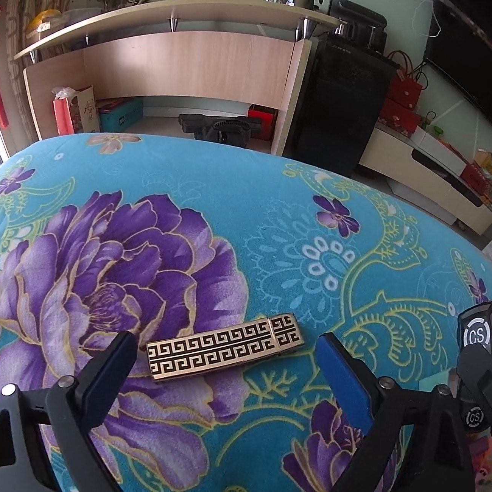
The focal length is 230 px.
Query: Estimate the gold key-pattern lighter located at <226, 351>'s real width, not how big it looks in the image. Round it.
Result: 0.02 m
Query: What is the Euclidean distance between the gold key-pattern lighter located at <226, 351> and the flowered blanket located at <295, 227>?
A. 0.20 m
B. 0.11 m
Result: B
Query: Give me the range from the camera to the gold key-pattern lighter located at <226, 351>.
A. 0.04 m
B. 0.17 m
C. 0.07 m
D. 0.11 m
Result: D
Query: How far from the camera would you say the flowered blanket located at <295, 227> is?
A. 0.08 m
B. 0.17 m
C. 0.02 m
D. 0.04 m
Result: B
